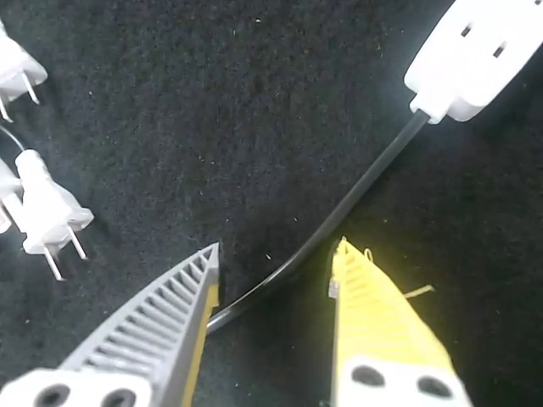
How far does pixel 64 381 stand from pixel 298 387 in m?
0.09

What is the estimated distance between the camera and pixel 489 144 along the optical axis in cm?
13.5

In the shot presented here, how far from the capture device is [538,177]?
13.1 cm

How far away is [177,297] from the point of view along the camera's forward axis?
0.300ft

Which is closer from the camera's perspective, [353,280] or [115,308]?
[353,280]

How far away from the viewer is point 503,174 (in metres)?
0.13

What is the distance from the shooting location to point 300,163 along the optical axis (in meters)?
0.14

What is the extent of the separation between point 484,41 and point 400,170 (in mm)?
48

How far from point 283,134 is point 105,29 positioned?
0.292 ft

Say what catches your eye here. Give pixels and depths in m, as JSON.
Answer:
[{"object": "loose plug", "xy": [47, 212], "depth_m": 0.138}]

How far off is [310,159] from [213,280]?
0.06 m

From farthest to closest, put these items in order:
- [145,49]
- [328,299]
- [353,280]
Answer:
[145,49]
[328,299]
[353,280]

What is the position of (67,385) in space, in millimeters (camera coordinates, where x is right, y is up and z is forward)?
(-31, -30, 63)

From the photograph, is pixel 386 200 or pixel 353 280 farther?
pixel 386 200

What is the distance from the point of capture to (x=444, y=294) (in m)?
0.13

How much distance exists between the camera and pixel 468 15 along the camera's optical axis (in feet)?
0.41

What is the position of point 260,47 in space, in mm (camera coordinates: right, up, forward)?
(0, 60, 153)

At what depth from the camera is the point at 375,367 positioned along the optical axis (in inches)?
3.10
